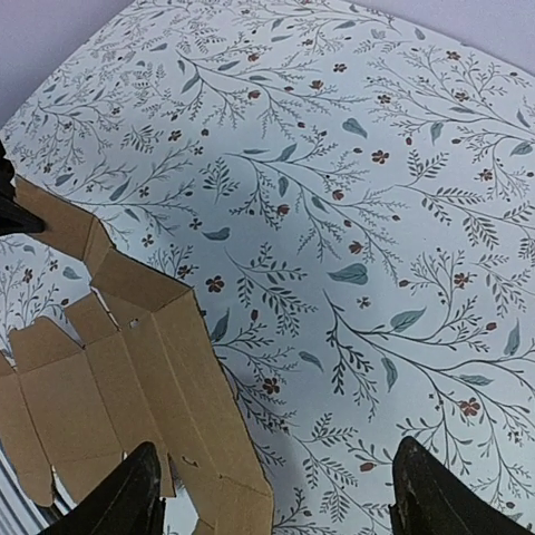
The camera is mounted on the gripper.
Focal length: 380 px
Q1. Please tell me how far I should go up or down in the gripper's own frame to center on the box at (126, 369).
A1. Down: 132 mm

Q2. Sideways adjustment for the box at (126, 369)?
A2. Left: 131 mm

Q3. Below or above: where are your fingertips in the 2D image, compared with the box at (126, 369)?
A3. Below

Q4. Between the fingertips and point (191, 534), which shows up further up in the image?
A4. The fingertips

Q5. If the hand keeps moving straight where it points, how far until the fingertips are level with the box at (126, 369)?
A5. 189 mm

